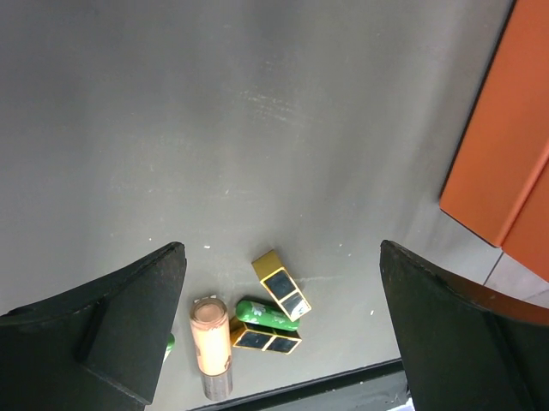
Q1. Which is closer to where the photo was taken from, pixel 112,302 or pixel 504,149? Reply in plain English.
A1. Comparing how far pixel 112,302 and pixel 504,149 are from the camera, the nearer is pixel 112,302.

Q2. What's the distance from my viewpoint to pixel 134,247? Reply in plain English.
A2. The camera sees pixel 134,247 at a depth of 0.235 metres.

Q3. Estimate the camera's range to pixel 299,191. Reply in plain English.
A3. The depth of pixel 299,191 is 0.267 metres.

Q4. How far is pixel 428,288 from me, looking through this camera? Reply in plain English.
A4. The camera depth at pixel 428,288 is 0.096 metres.

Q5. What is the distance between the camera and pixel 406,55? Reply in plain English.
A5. From the viewpoint of this photo, pixel 406,55 is 0.240 metres away.

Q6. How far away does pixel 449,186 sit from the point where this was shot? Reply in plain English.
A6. In camera coordinates, pixel 449,186 has a depth of 0.324 metres.

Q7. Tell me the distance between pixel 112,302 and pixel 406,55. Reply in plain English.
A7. distance from pixel 112,302 to pixel 406,55 is roughly 0.244 metres

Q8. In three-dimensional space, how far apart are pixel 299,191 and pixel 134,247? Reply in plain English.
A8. A string stretched from pixel 299,191 to pixel 134,247 would measure 0.129 metres.

